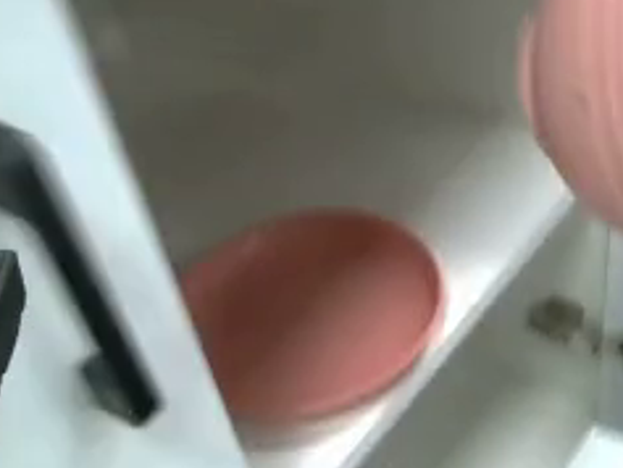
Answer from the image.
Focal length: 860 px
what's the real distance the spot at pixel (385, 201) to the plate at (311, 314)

141 millimeters

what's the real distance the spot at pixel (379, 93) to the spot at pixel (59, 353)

481 millimeters

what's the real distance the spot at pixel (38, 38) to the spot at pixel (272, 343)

297 millimeters

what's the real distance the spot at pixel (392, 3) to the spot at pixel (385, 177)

121 millimeters

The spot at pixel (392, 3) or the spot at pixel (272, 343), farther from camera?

The spot at pixel (392, 3)

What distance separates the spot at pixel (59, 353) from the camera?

249 millimeters

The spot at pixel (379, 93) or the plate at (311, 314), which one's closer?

The plate at (311, 314)

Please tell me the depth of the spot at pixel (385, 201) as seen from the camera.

620 millimeters

